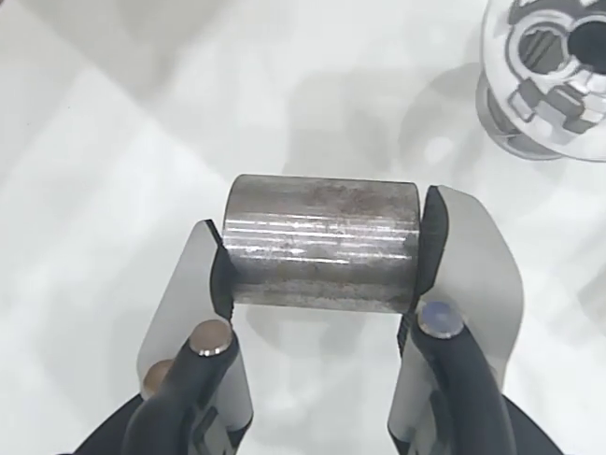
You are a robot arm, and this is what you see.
Work out how long the metal cylinder located at [303, 243] is. Measure in centimetres. Digits only. 4.8
Would the metal cylinder located at [303, 243] go between two walls 7.7 centimetres apart? Yes.
